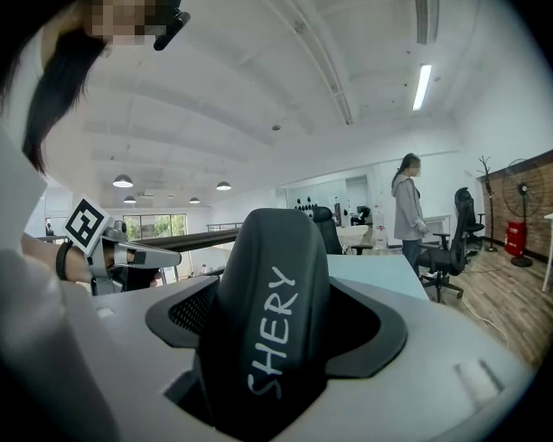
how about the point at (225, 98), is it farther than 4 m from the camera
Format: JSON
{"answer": false}
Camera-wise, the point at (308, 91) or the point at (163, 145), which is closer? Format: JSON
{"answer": "point at (308, 91)"}
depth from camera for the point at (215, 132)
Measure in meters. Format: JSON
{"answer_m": 2.96}
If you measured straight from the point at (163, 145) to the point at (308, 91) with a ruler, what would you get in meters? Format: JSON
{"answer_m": 3.97}
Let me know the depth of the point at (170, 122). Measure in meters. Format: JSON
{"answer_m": 2.16}
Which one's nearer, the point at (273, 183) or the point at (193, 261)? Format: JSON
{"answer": "point at (273, 183)"}
